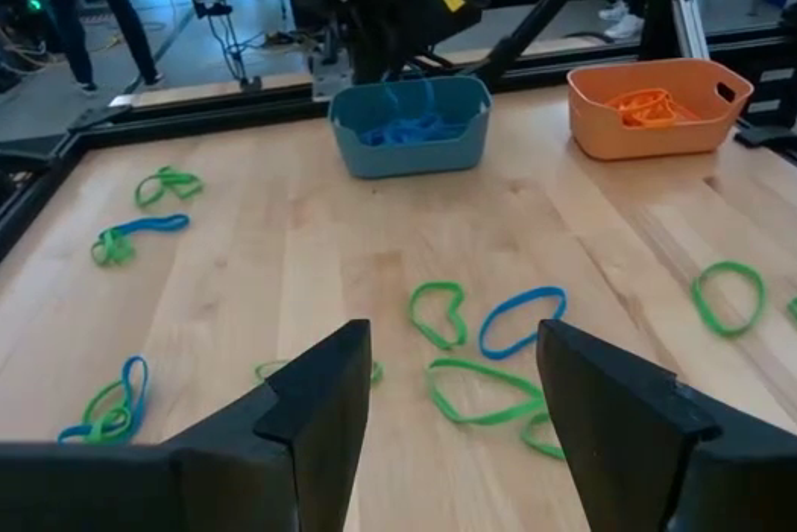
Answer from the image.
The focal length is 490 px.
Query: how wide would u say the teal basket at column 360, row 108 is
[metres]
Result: 0.141 metres, roughly.
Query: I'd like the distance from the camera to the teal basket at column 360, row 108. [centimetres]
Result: It's 52.5 centimetres away.
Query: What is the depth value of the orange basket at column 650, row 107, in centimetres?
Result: Roughly 46.6 centimetres from the viewpoint.
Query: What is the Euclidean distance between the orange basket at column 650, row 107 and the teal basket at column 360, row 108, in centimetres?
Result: My estimate is 28.9 centimetres.
